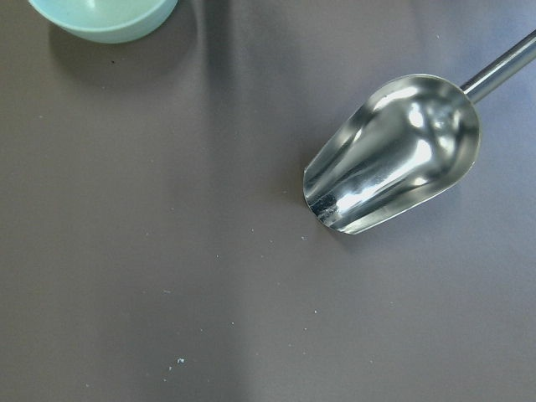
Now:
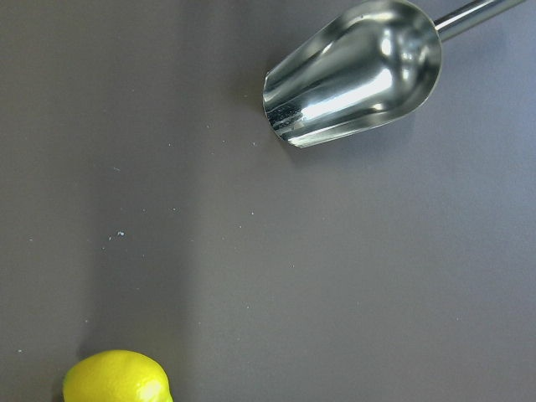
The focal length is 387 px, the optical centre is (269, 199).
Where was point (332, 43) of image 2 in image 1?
[362, 129]
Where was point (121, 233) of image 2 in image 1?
[181, 359]
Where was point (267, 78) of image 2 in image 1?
[305, 172]
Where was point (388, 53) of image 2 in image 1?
[420, 125]
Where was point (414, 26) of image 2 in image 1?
[441, 95]
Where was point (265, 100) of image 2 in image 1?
[306, 194]
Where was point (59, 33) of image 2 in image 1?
[94, 169]
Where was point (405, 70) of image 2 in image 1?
[441, 138]
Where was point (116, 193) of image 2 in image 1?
[171, 317]
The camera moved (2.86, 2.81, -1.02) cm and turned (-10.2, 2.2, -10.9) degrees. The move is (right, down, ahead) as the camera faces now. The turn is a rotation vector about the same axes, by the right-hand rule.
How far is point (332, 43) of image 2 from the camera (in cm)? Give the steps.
Match in image 1: (362, 129)
Lens distortion: small
Without the rotation = (362, 129) rotated by (10.2, -2.2, 10.9) degrees = (369, 75)
Disparity in x = 369 - 332 = 37 px
Pixels from centre = 369 - 269 = 100 px
Depth = (focal length · move right - pixels from centre · move ahead) / disparity = (387 · 2.86 - 100 · (-1.02)) / 37 = (1106.82 - (-102)) / 37 = 1208.82 / 37 = 32.7 cm
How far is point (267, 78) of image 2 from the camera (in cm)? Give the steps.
Match in image 1: (305, 172)
Lens distortion: small
Without the rotation = (305, 172) rotated by (10.2, -2.2, 10.9) degrees = (302, 108)
Disparity in x = 302 - 267 = 35 px
Pixels from centre = 302 - 269 = 33 px
Depth = (focal length · move right - pixels from centre · move ahead) / disparity = (387 · 2.86 - 33 · (-1.02)) / 35 = (1106.82 - (-33.66)) / 35 = 1140.48 / 35 = 32.6 cm
